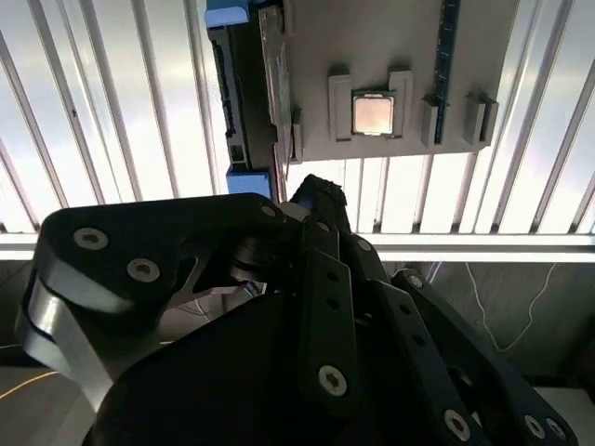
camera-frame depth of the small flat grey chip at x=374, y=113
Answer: The depth is 29.8cm.
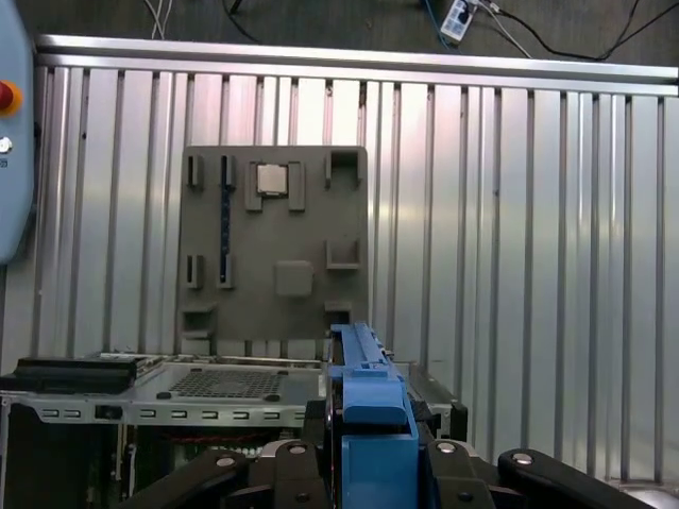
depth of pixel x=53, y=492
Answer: The depth is 37.0cm.
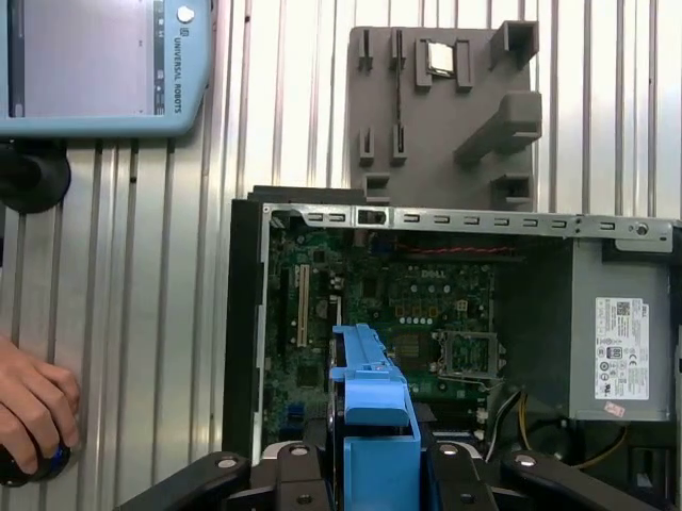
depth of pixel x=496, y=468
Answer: The depth is 11.3cm.
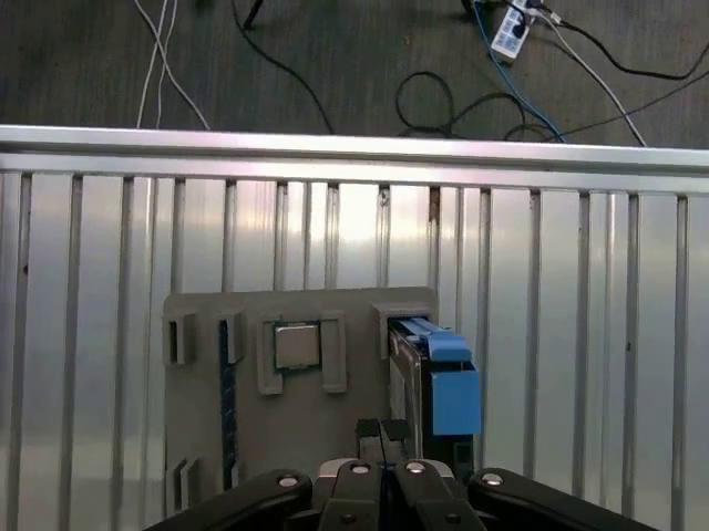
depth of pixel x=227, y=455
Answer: The depth is 31.1cm.
